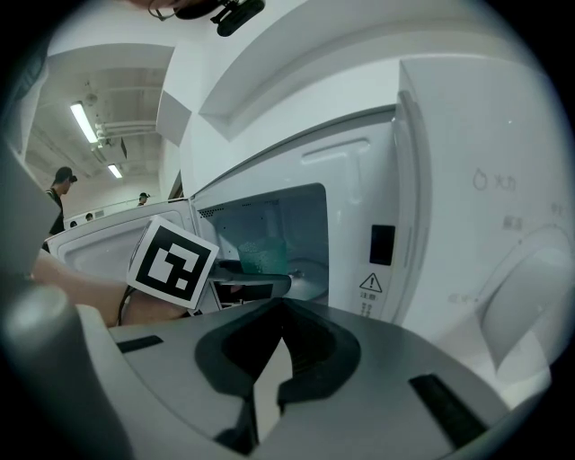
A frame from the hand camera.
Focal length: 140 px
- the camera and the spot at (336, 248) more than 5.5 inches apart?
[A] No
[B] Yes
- A
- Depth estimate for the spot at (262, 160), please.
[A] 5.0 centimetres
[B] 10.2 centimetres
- B
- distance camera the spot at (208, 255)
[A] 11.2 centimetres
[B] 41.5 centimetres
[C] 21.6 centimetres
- A
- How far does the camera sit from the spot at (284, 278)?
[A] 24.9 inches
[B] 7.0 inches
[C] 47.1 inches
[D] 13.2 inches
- B
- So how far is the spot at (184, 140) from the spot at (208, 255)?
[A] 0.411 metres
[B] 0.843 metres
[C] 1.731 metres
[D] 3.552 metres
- B
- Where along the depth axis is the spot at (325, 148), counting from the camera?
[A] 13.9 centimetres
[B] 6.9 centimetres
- B
